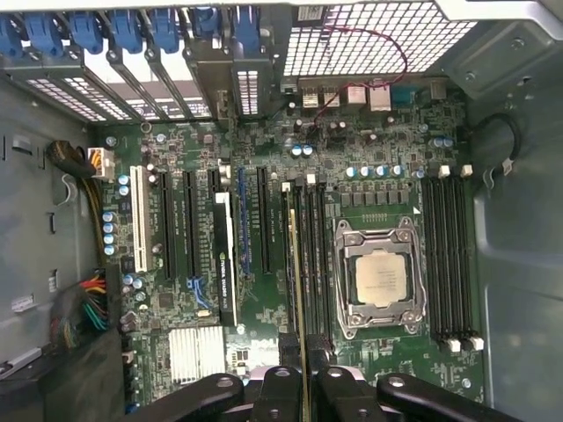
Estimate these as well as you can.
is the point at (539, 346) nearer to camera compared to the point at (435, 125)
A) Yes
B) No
A
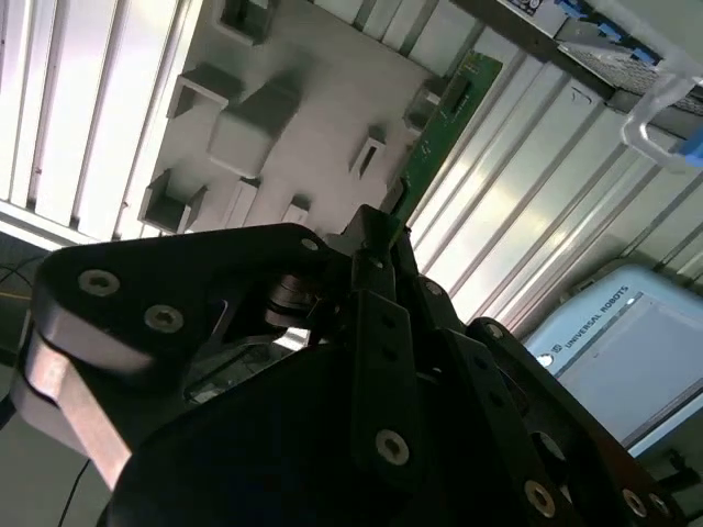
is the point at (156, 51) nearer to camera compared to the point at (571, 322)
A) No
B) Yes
B
